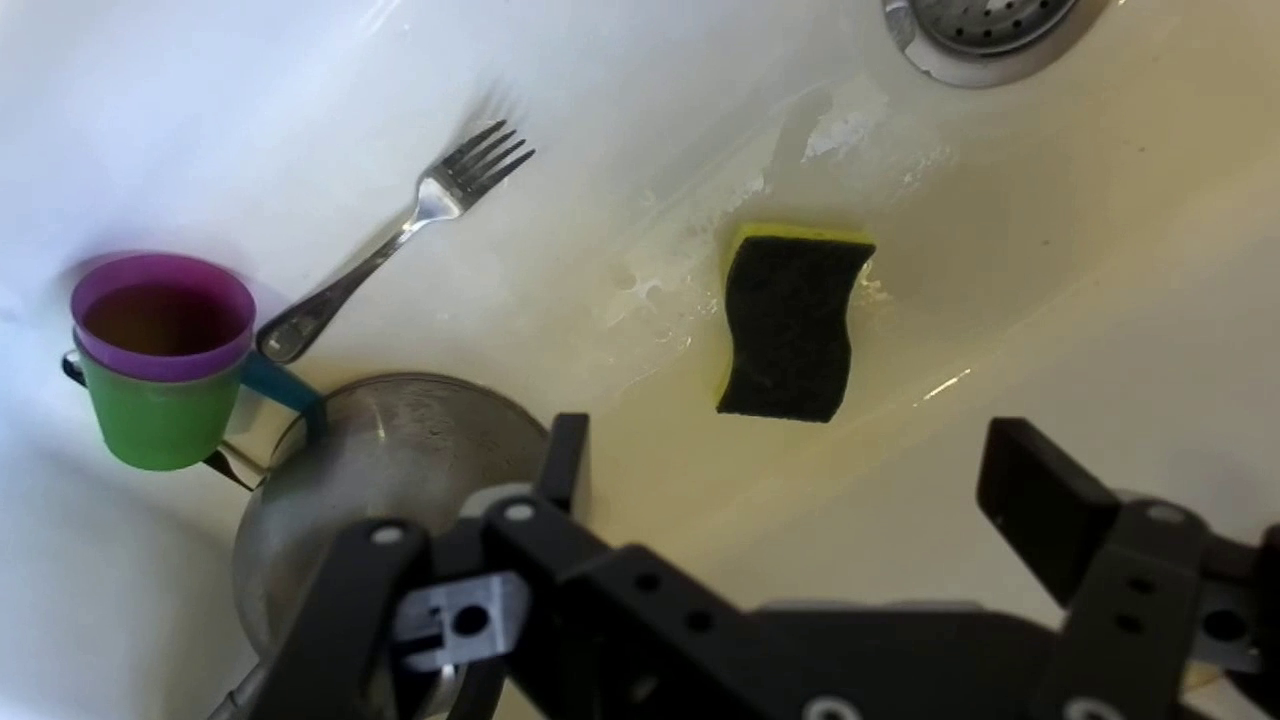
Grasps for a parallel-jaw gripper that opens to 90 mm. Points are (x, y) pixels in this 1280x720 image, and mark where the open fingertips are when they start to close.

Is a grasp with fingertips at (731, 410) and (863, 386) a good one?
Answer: No

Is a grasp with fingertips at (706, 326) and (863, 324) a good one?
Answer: Yes

